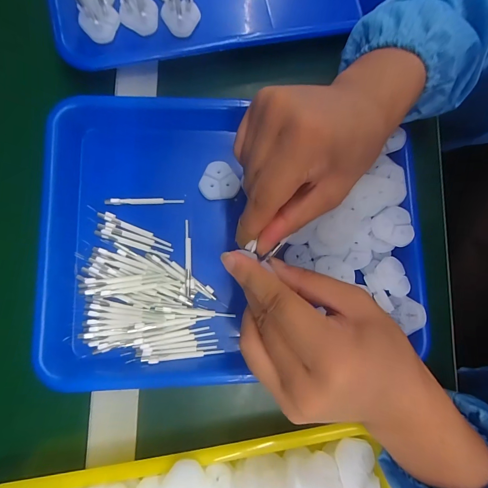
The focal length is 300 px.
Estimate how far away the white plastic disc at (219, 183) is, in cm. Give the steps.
Edges: (198, 183), (241, 183)
Real span ≈ 4.1 cm
Span in the image = 241 - 198 = 43 px
Distance from the camera = focal length * real span / span in the image = 300 * 4.1 / 43 = 28.6 cm
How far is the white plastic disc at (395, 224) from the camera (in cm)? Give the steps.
Edges: (370, 227), (413, 227)
Real span ≈ 3.9 cm
Span in the image = 413 - 370 = 43 px
Distance from the camera = focal length * real span / span in the image = 300 * 3.9 / 43 = 27.2 cm
